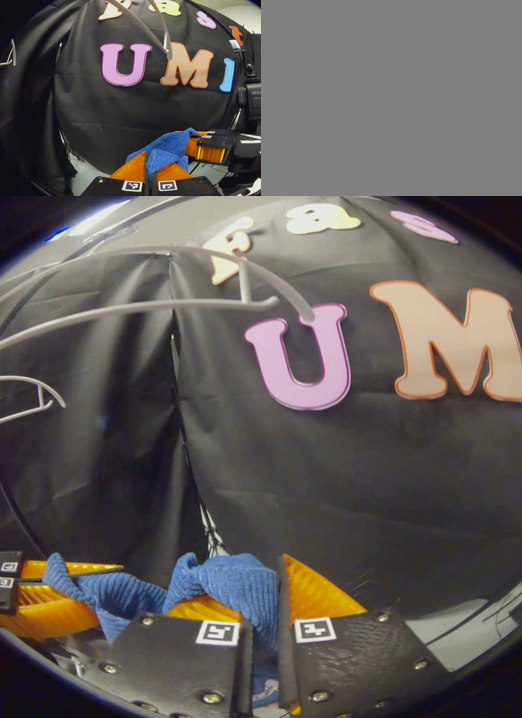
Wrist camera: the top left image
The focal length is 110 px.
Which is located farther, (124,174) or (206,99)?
(206,99)

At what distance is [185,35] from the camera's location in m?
0.478

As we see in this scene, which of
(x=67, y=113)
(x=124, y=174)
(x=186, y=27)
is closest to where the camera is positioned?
(x=124, y=174)

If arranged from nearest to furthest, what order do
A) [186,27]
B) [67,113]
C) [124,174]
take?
[124,174] < [186,27] < [67,113]

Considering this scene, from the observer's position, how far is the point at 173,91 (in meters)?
0.578

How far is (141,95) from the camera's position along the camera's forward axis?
59.2 centimetres

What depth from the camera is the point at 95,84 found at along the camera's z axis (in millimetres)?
602

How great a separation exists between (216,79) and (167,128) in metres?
0.503

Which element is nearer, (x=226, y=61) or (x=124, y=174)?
(x=124, y=174)

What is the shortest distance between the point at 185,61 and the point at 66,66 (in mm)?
736

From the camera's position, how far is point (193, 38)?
1.563 ft

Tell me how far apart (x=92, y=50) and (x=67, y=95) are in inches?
13.70

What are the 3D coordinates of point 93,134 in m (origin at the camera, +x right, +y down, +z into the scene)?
(-0.258, 0.266, 0.661)

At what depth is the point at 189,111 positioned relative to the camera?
604 mm

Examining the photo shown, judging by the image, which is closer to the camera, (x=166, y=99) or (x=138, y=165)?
(x=138, y=165)

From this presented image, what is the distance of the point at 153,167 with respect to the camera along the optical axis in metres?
0.084

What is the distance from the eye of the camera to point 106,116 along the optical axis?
62.4 cm

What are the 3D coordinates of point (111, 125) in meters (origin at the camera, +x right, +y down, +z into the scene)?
(-0.122, 0.190, 0.640)

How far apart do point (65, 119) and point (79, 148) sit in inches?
11.48

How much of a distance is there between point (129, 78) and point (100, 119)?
1.068 ft

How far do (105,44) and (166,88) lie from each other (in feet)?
1.473

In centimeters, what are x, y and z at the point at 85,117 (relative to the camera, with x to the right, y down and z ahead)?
(-29.0, 13.5, 64.0)

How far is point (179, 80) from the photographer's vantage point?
0.553 m
